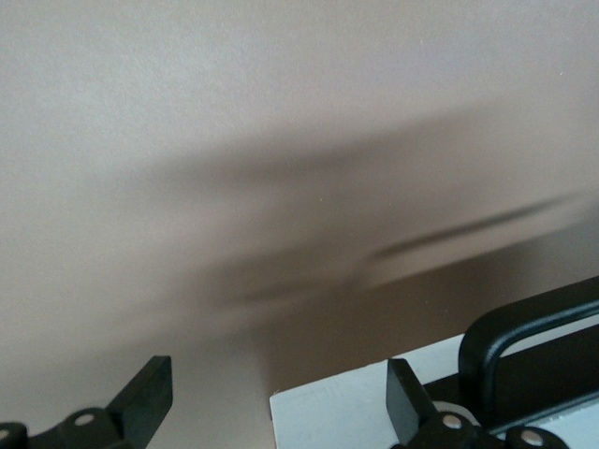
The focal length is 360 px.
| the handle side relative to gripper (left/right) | Right. |
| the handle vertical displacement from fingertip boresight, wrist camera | Up: 27 millimeters. |
